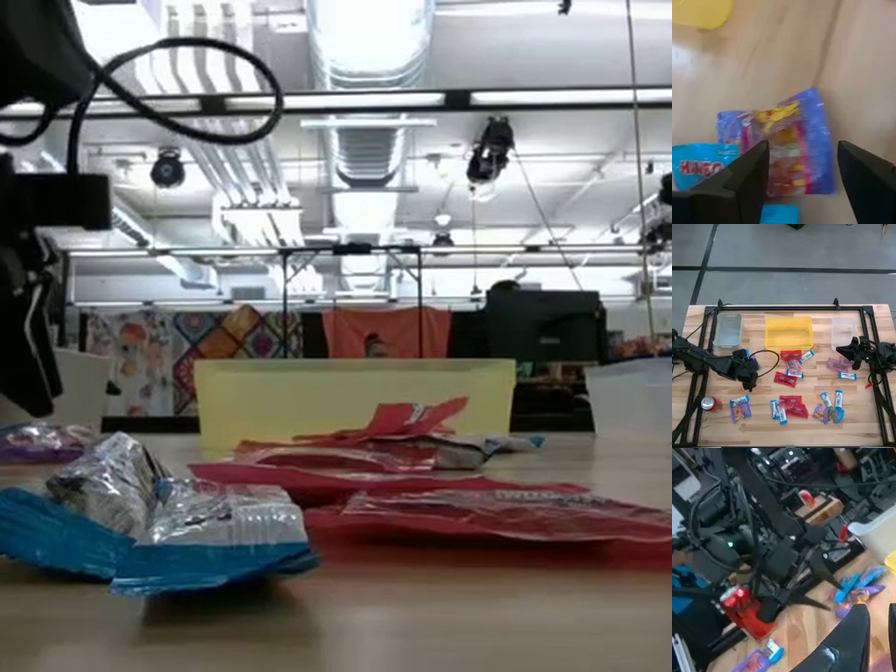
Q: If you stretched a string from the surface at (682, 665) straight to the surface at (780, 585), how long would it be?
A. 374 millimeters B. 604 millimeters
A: A. 374 millimeters
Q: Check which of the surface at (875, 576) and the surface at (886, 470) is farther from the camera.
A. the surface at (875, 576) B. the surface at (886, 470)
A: B. the surface at (886, 470)
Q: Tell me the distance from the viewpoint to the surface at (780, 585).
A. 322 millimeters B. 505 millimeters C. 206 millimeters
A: B. 505 millimeters
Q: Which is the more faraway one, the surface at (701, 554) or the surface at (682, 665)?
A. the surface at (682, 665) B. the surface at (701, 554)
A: A. the surface at (682, 665)
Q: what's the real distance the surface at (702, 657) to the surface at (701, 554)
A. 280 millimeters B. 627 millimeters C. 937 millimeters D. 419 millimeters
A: D. 419 millimeters
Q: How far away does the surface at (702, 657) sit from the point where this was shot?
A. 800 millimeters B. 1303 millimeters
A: A. 800 millimeters
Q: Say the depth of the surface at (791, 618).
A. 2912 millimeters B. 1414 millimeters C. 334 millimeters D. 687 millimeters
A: D. 687 millimeters
